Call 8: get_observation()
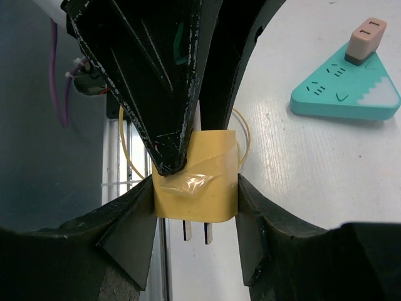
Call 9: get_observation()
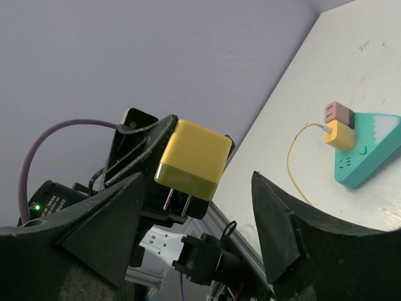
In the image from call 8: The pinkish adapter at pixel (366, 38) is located 0.308 metres from the end effector's fingertips.
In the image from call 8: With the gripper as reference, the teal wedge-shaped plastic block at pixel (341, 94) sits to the right.
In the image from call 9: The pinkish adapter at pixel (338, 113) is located 0.377 metres from the end effector's fingertips.
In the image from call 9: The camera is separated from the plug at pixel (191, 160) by 0.156 metres.
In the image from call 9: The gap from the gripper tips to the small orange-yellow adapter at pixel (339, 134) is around 0.349 metres.
